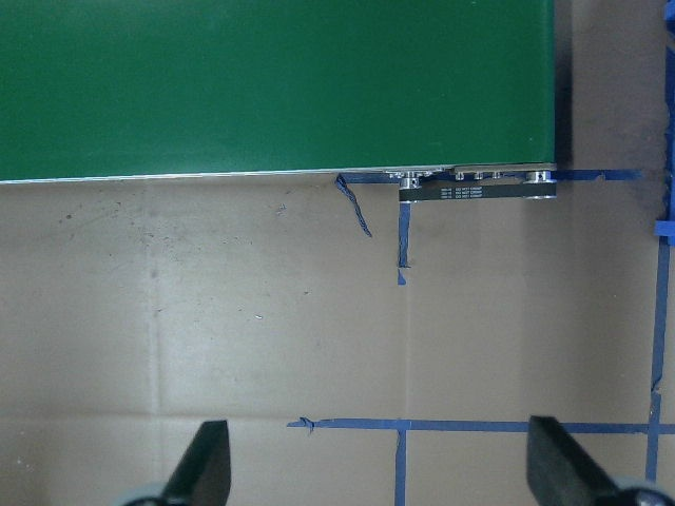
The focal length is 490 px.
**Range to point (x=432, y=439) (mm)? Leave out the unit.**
479

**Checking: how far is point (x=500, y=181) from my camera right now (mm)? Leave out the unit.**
390

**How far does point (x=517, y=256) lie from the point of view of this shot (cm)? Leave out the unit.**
46.0

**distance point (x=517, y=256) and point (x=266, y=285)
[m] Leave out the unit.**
0.240

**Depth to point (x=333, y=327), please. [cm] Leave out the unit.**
47.7

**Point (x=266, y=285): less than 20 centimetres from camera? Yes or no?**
no

